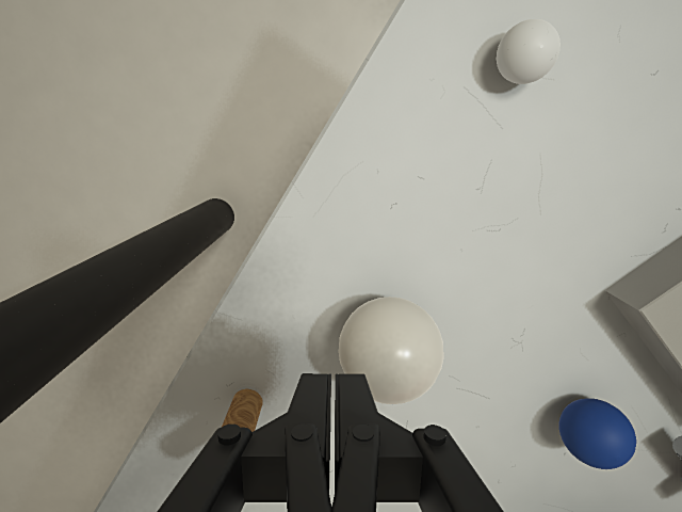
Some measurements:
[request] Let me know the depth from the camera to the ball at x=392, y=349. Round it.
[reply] 18 centimetres
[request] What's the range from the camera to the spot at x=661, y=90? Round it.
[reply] 20 centimetres
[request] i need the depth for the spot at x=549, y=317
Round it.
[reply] 24 centimetres
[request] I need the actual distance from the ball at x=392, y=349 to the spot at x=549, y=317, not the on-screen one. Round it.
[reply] 12 centimetres
